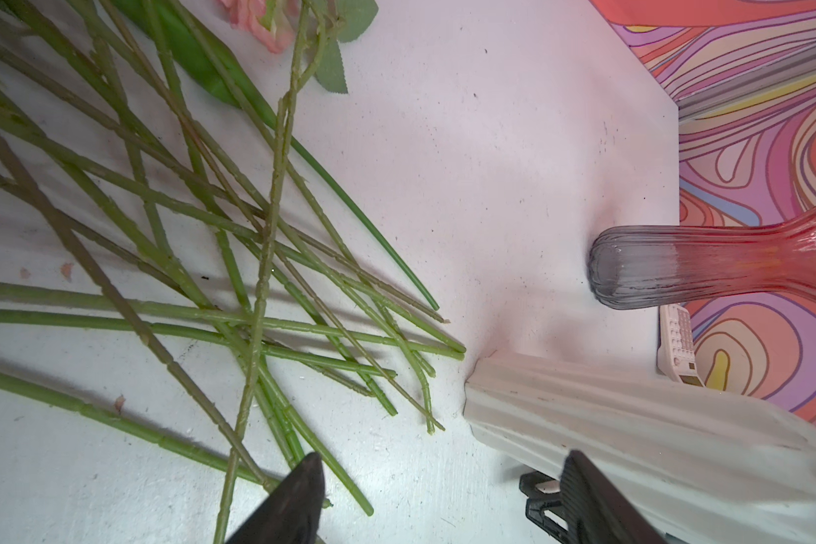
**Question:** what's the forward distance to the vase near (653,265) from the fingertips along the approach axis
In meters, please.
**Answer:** 0.278 meters ahead.

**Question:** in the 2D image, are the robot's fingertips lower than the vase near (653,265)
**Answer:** Yes.

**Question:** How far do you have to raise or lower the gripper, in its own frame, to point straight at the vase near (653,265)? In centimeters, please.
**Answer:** Move the gripper 6.2 centimeters down.

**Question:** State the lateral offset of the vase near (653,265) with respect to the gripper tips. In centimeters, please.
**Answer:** 24.0 centimeters right or so.

